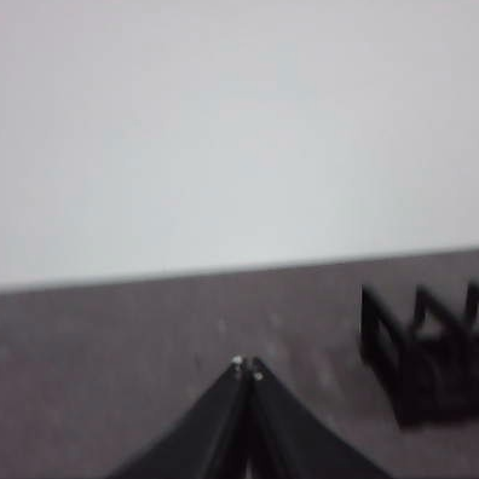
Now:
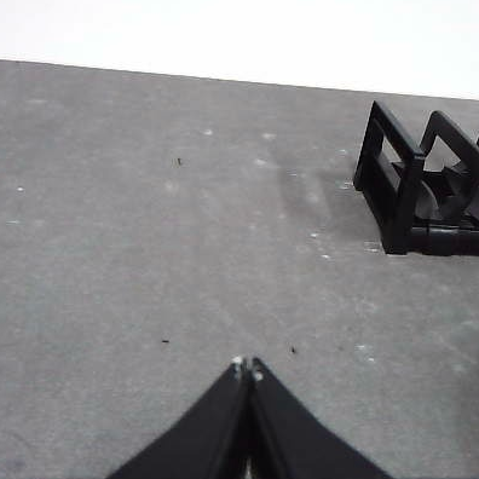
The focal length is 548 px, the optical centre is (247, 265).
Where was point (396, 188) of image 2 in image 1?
[396, 365]
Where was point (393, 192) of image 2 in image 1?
[395, 370]
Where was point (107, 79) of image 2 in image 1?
[127, 289]
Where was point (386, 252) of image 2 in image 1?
[400, 426]
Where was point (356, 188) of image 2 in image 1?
[363, 362]
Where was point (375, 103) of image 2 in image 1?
[364, 287]
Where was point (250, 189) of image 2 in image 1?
hidden
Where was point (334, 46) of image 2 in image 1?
[324, 228]
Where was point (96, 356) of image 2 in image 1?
out of view
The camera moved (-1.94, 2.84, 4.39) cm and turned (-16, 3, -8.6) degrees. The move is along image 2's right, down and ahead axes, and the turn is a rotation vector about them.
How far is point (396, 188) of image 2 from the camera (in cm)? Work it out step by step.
Match in image 1: (396, 365)
Lens distortion: small
With the camera's turn undone = (396, 365) rotated by (16, -3, 8.6) degrees = (359, 229)
Shift in y = 229 - 188 = 41 px
Pixels from centre = 229 - 265 = -36 px
Depth = (focal length * move down - pixels from centre * move ahead) / shift = (548 * 2.84 - (-36) * 4.39) / 41 = (1556.32 - (-158.04)) / 41 = 1714.36 / 41 = 41.8 cm
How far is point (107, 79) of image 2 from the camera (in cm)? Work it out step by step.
Match in image 1: (127, 289)
Lens distortion: small
With the camera's turn undone = (127, 289) rotated by (16, -3, 8.6) degrees = (102, 112)
Shift in y = 112 - 79 = 33 px
Pixels from centre = 112 - 265 = -153 px
Depth = (focal length * move down - pixels from centre * move ahead) / shift = (548 * 2.84 - (-153) * 4.39) / 33 = (1556.32 - (-671.67)) / 33 = 2227.99 / 33 = 67.5 cm
